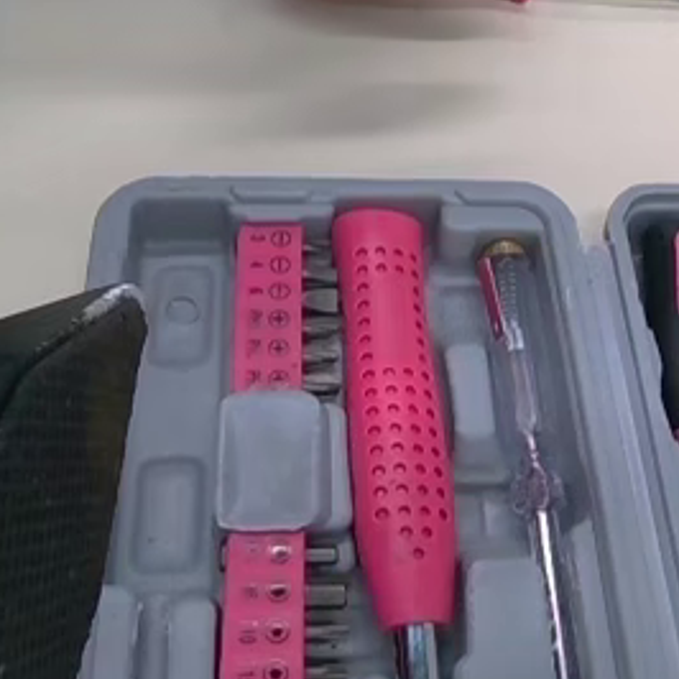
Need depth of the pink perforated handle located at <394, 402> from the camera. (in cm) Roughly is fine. 22 cm
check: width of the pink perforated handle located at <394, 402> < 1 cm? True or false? false
